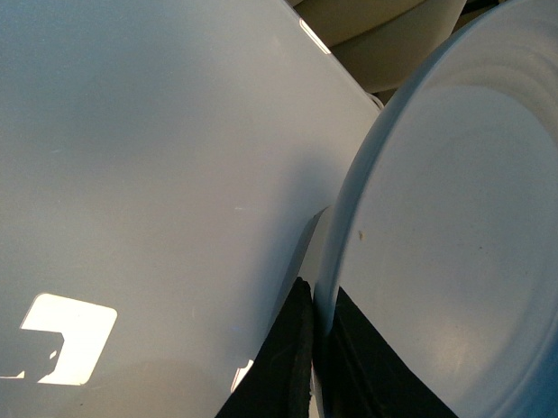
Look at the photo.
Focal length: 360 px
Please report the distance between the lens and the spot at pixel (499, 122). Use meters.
0.144 m.
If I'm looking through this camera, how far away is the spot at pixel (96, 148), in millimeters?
329 mm.
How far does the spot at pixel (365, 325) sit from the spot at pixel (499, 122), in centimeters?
11.4 cm.
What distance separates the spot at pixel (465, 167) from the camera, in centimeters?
13.7 cm.
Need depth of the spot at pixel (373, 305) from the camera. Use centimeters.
12.0 cm.
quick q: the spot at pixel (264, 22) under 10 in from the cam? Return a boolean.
False
